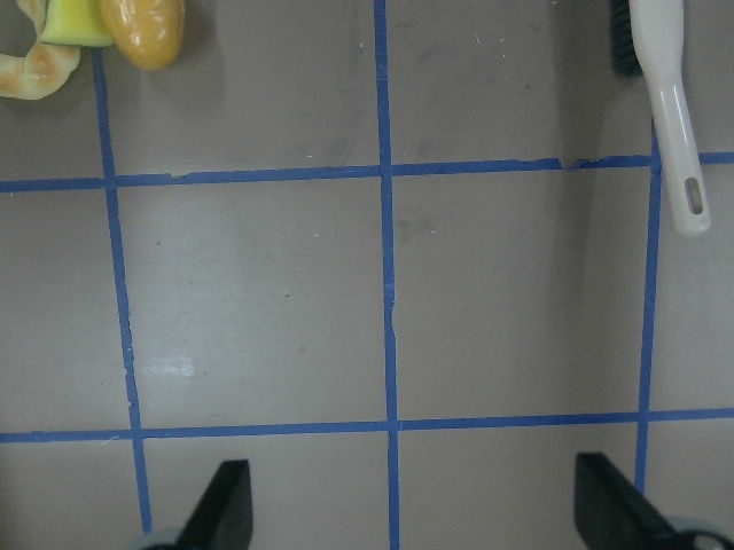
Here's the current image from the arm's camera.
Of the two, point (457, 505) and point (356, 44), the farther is point (457, 505).
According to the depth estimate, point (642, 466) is 0.51 metres from the camera.
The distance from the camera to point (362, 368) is 0.50 metres.
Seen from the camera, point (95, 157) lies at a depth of 0.47 metres.
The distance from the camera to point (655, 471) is 0.52 metres.
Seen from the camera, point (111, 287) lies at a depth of 0.49 metres.
